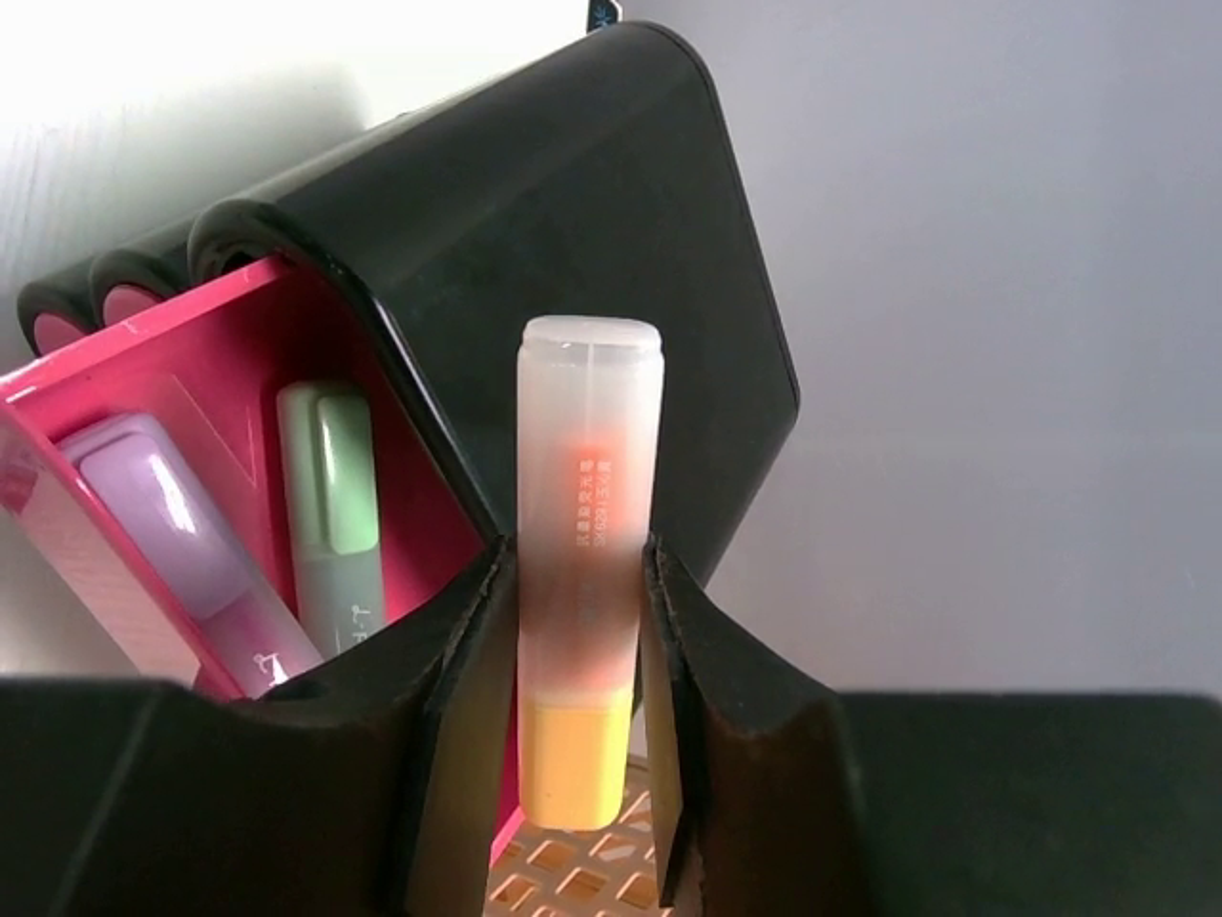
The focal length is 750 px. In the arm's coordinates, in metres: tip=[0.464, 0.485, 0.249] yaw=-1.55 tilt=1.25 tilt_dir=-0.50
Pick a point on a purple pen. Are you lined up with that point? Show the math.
Purple pen: pixel (125, 457)
Spot straight below the gripper: (345, 545)
Error right in the image ≈ -0.053 m
Error up in the image ≈ 0.018 m
Image right, in the arm's axes = (cos(yaw), sin(yaw)) = (cos(-1.55), sin(-1.55)) = (0.021, -1.000)
Image up, in the arm's axes = (-sin(yaw), cos(yaw)) = (1.000, 0.021)
Move = error right · image right + error up · image up = -0.053 · (0.021, -1.000) + 0.018 · (1.000, 0.021) = (0.017, 0.053) m
Goal = tip + move = (0.464, 0.485) + (0.017, 0.053) = (0.481, 0.538) m
Distance to move = √(0.017² + 0.053²) = 0.056 m
Lined up (within 0.02 m)? 0.056 ≥ 0.02, so no
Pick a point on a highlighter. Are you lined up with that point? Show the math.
Highlighter: pixel (325, 415)
Spot straight below the gripper: (345, 545)
Error right in the image ≈ -0.008 m
Error up in the image ≈ 0.032 m
Image right, in the arm's axes = (cos(yaw), sin(yaw)) = (cos(-1.55), sin(-1.55)) = (0.021, -1.000)
Image up, in the arm's axes = (-sin(yaw), cos(yaw)) = (1.000, 0.021)
Move = error right · image right + error up · image up = -0.008 · (0.021, -1.000) + 0.032 · (1.000, 0.021) = (0.032, 0.009) m
Goal = tip + move = (0.464, 0.485) + (0.032, 0.009) = (0.496, 0.494) m
Distance to move = √(0.032² + 0.009²) = 0.033 m
Lined up (within 0.02 m)? 0.033 ≥ 0.02, so no
